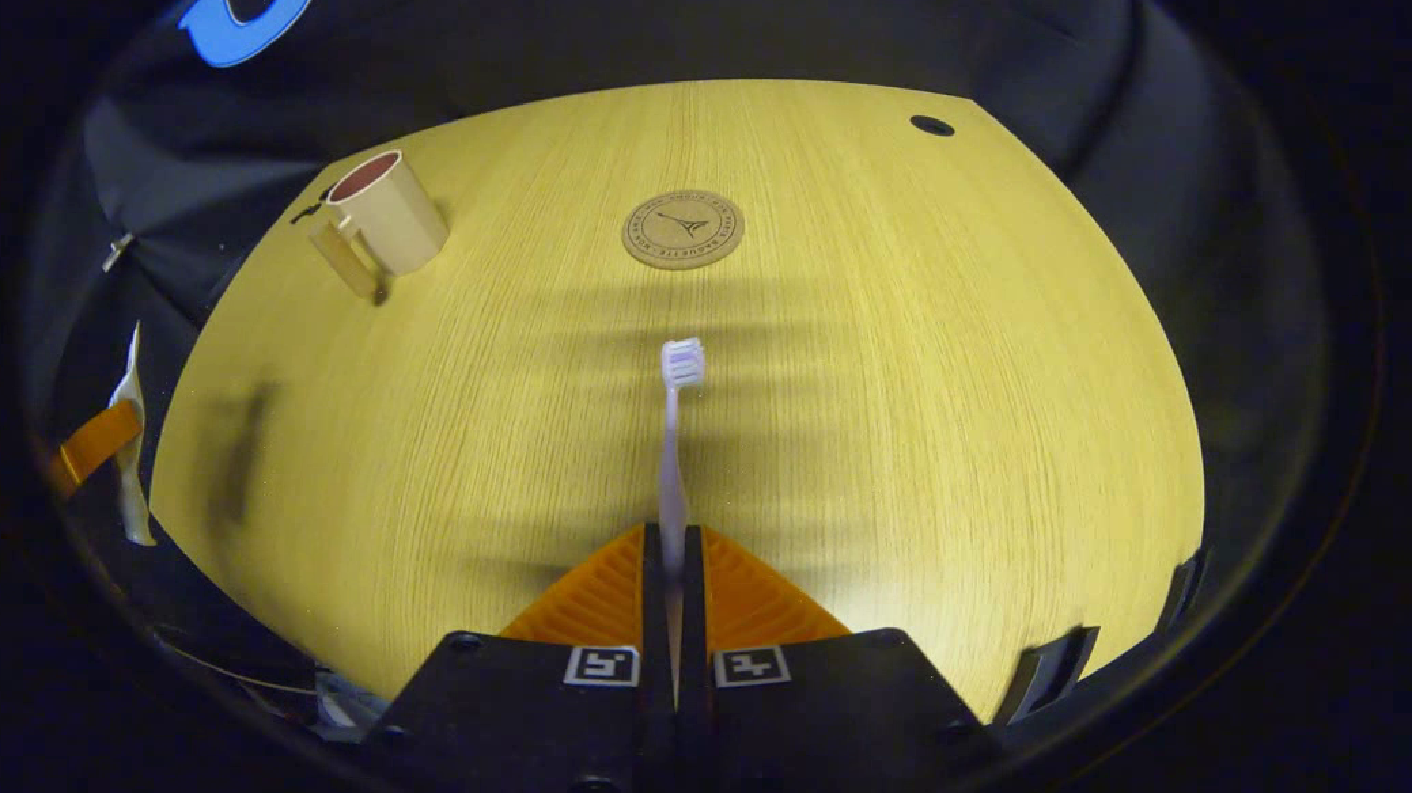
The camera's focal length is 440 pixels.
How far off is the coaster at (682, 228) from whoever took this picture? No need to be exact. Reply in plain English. Around 31 centimetres.
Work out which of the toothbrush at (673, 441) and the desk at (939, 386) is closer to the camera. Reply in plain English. Closer: the toothbrush
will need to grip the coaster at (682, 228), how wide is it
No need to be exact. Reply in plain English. Approximately 9 centimetres.
